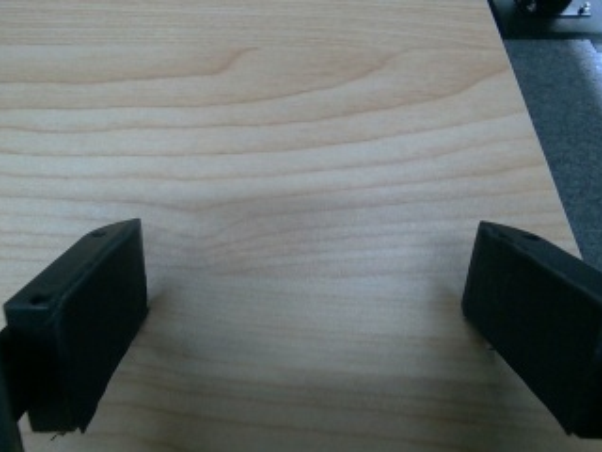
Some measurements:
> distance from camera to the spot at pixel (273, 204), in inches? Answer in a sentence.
The camera sees the spot at pixel (273, 204) at a depth of 4.5 inches.
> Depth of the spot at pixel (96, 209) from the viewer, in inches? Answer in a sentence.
In this image, the depth of the spot at pixel (96, 209) is roughly 4.3 inches.
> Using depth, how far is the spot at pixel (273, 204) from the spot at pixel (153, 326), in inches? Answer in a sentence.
The distance from the spot at pixel (273, 204) to the spot at pixel (153, 326) is 1.8 inches.
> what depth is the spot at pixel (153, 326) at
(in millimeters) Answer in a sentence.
The camera is separated from the spot at pixel (153, 326) by 96 millimeters.
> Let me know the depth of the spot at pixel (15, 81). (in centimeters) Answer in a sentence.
The spot at pixel (15, 81) lies at roughly 13.0 centimeters from the camera.
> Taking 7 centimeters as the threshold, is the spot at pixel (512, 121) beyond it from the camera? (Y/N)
Y
